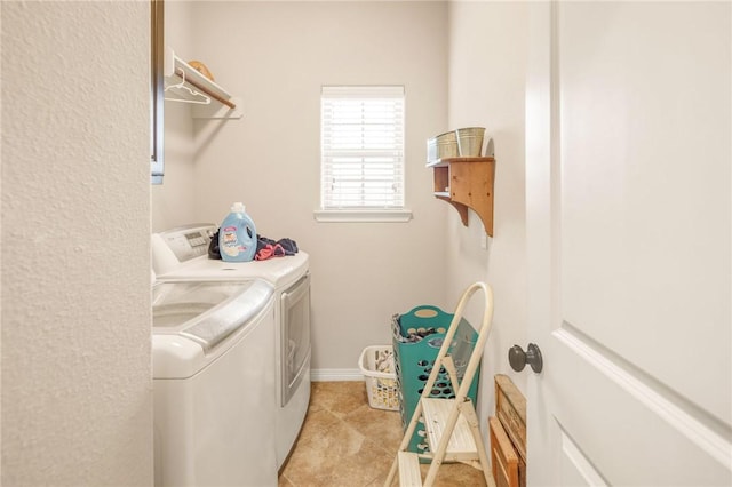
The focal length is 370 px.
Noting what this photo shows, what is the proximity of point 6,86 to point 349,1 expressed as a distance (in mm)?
2687

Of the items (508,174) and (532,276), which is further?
(508,174)

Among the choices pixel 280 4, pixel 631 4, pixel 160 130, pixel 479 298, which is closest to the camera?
pixel 631 4

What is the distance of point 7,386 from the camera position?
1.13 feet

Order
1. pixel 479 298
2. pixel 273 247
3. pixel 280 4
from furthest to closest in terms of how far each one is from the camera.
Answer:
pixel 280 4 → pixel 273 247 → pixel 479 298

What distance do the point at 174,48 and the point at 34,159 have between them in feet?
7.87

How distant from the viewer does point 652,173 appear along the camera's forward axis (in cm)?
46

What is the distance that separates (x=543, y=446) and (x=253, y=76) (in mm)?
2679

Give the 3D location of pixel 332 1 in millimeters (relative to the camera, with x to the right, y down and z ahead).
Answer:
(-234, -1681, 2543)

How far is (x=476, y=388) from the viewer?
1.74 metres

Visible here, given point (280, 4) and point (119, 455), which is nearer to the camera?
point (119, 455)

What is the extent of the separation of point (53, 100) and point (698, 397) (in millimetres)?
782

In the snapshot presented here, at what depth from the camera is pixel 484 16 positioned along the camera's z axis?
65.7 inches

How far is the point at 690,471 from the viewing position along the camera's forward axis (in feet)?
1.32

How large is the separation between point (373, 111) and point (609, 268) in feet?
7.58

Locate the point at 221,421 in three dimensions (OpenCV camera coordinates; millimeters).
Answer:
(-378, 464, 956)

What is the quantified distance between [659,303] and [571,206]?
248 mm

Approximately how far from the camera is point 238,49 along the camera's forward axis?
256 centimetres

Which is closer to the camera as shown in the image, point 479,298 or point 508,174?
point 508,174

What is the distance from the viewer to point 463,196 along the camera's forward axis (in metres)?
1.62

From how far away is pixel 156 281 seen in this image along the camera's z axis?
1491 millimetres

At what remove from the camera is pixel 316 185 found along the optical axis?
2.61 meters

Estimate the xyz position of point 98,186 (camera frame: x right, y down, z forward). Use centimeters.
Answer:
(-35, -7, 48)
